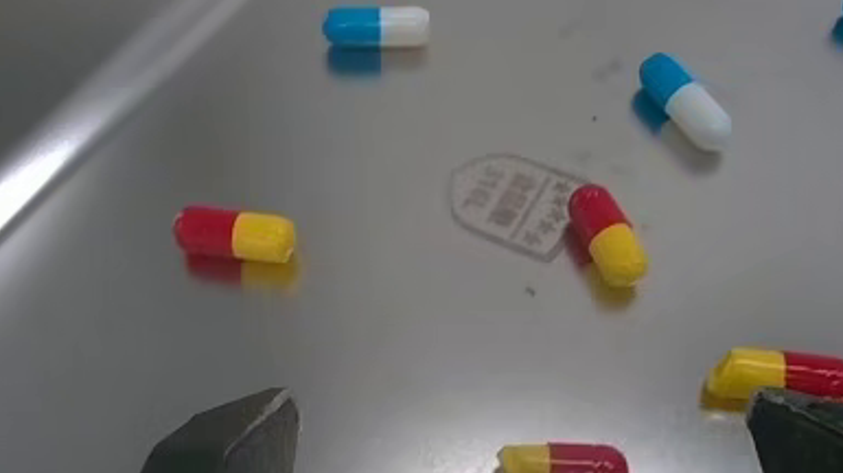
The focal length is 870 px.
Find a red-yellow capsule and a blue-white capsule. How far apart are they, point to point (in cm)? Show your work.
Red-yellow capsule: at (745, 371), depth ≈ 11.9 cm
Blue-white capsule: at (351, 27), depth ≈ 16.1 cm
Difference across the image ≈ 8.6 cm
Depth difference = 16.1 − 11.9 = 4.2 cm
Distance = √(difference across the image² + depth difference²) = √(8.6² + 4.2²) = 9.6 cm
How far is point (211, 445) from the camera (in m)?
0.09
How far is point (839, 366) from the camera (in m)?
0.12
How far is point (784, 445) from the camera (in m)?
0.10
